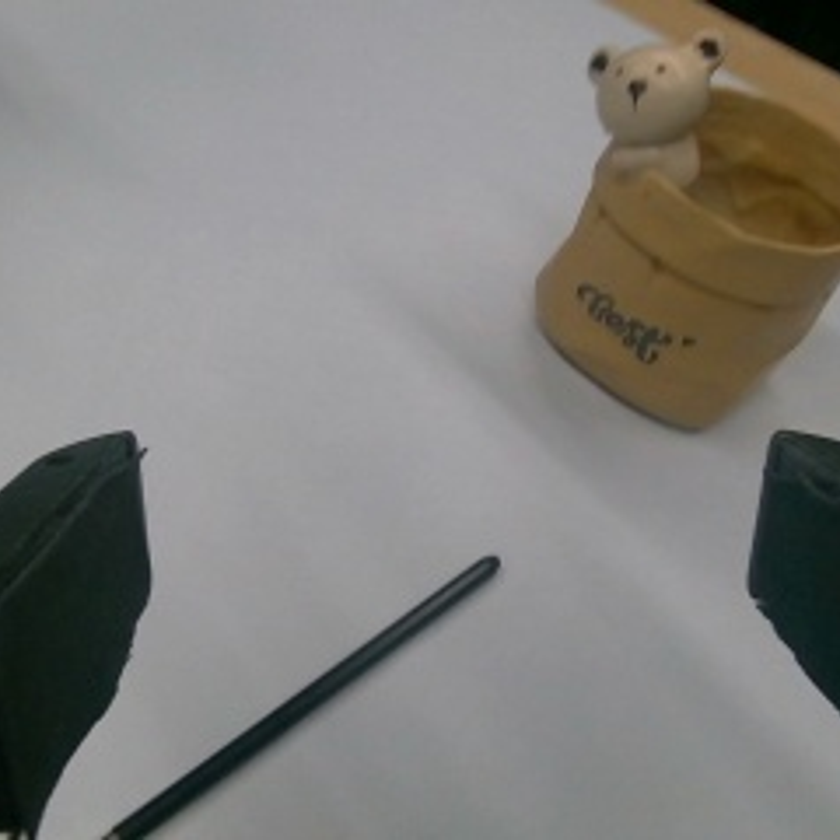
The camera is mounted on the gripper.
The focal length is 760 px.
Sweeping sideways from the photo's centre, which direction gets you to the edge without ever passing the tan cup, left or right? left
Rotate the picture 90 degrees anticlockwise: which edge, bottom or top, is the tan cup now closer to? top
